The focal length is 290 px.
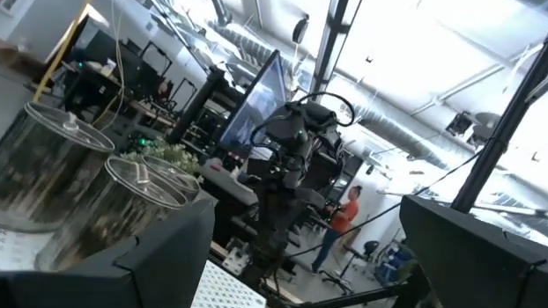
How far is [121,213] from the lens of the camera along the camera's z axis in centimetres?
20.9

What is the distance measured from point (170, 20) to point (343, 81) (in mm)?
2347

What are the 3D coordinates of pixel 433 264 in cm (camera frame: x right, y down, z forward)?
(4.9, 3.4, 8.6)

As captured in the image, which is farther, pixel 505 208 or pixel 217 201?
pixel 505 208

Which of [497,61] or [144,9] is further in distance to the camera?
[144,9]

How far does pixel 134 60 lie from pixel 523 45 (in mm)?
4469

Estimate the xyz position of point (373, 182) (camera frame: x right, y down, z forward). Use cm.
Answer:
(153.5, 44.0, 434.2)

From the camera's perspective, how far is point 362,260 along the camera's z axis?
4537mm

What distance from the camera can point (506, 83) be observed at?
92.95 inches

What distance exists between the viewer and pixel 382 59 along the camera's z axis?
9.417ft

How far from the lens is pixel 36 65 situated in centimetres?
421.1

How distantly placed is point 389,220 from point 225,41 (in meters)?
3.576

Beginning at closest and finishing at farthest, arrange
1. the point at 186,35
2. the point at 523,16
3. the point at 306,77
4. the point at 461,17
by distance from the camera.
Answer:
the point at 523,16
the point at 461,17
the point at 306,77
the point at 186,35

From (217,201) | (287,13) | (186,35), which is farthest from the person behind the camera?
(186,35)

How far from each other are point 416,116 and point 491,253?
12.636 feet

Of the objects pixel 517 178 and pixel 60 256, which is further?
pixel 517 178

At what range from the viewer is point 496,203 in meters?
3.434

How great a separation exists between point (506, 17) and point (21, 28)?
18.502ft

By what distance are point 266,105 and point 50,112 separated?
115.6 centimetres

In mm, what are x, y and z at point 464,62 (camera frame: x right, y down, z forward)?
(1619, -782, 2376)

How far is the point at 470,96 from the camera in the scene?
2723mm

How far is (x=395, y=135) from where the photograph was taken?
3524mm

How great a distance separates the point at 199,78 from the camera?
459.3 centimetres
